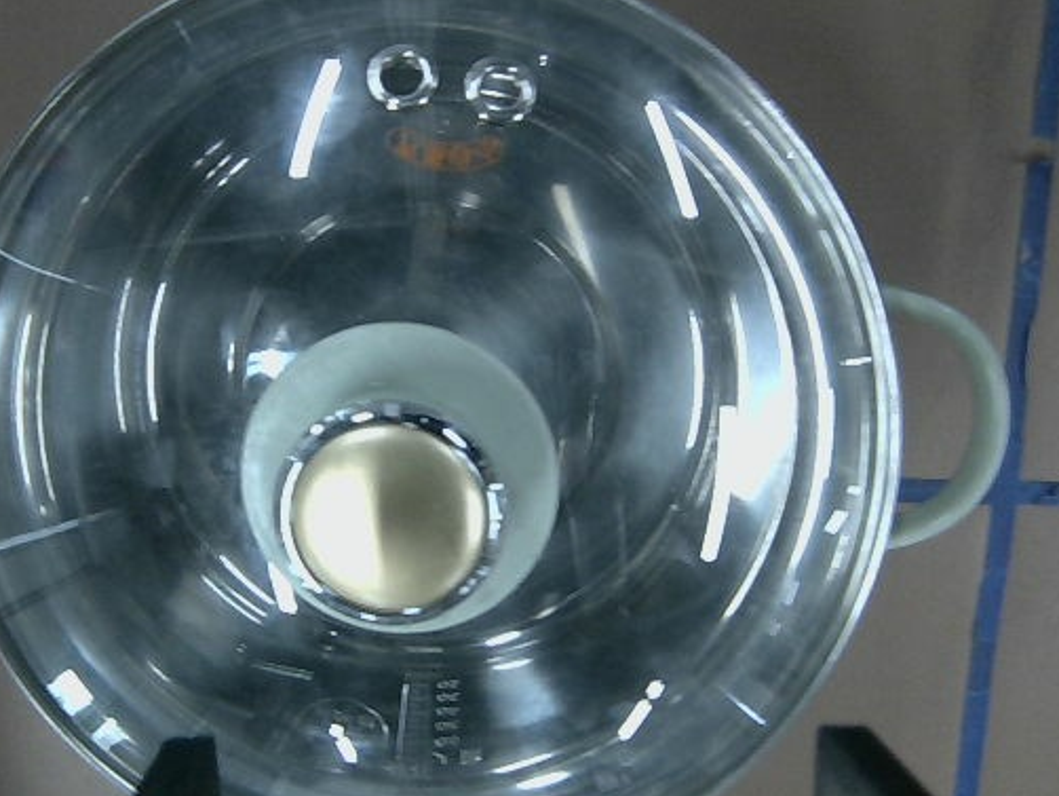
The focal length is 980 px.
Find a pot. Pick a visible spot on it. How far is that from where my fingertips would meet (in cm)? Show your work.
Where the fingertips would meet: at (509, 752), depth ~ 16.0 cm
Pot: at (416, 408), depth ~ 18.7 cm
Forward = object depth - fingertip depth = 18.7 - 16.0 = 2.7 cm
Right of the fingertips ~ -1.6 cm
Down from the fingertips ~ -5.6 cm
Distance = sqrt(forward**2 + right**2 + down**2) = sqrt(2.7**2 + (-1.6)**2 + (-5.6)**2) = 6.4 cm
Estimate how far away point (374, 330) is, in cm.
20.3
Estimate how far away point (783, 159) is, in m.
0.232
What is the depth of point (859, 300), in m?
0.238
